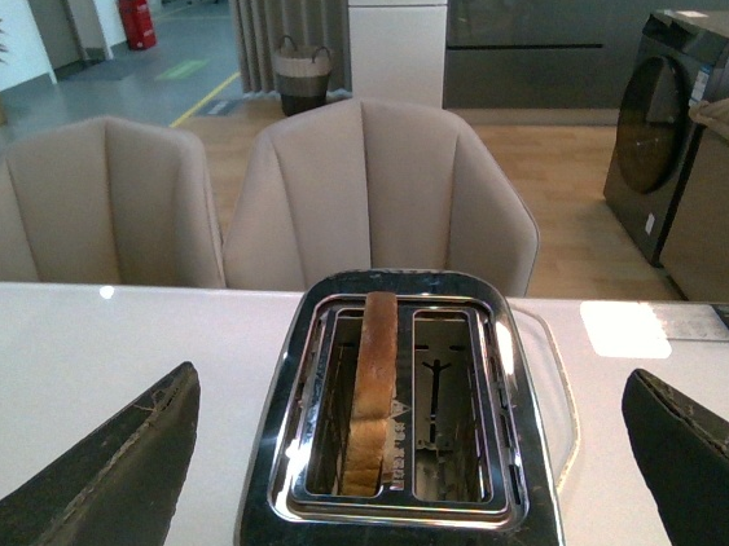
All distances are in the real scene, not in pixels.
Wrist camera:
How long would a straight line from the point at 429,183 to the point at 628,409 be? 788 mm
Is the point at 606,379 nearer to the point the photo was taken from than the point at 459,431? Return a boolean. False
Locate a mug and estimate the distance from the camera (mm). Not in view
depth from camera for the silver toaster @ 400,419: 279 mm
